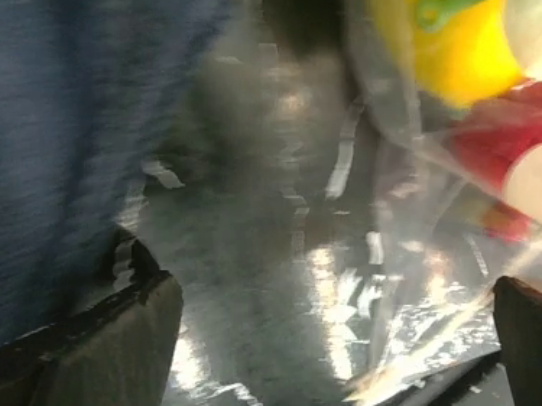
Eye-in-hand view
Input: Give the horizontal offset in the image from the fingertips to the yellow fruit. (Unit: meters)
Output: right 0.029 meters
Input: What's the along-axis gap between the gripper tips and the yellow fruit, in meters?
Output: around 0.033 meters
